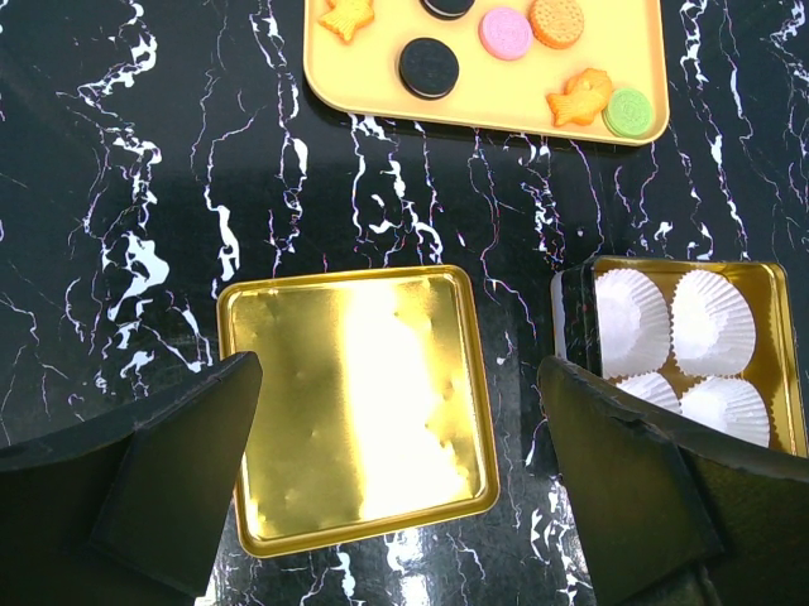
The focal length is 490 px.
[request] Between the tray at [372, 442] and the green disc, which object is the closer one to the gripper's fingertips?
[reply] The tray
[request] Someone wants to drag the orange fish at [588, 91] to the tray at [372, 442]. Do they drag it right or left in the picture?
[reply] Left
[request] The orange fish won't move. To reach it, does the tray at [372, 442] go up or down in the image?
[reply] Up
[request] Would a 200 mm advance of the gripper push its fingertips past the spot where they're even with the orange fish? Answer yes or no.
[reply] No
